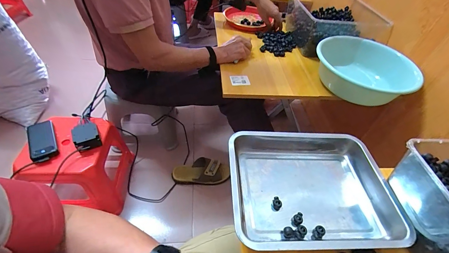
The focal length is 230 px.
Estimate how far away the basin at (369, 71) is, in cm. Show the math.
Edge pixels: (316, 53), (424, 80)
Physical span across the view ≈ 37.1 cm
Span in pixels = √((424 − 316)² + (80 − 53)²) = 111 px
Depth = focal length × physical span / span in pixels = 230 × 37.1 / 111 = 76.9 cm
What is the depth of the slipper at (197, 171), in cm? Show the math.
Edge pixels: (172, 170), (229, 172)
Physical span across the view ≈ 25.1 cm
Span in pixels = √((229 − 172)² + (172 − 170)²) = 57 px
Depth = focal length × physical span / span in pixels = 230 × 25.1 / 57 = 101.3 cm
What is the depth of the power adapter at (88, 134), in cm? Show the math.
Edge pixels: (72, 140), (99, 132)
Physical span across the view ≈ 9.4 cm
Span in pixels = √((99 − 72)² + (140 − 132)²) = 28 px
Depth = focal length × physical span / span in pixels = 230 × 9.4 / 28 = 77.2 cm
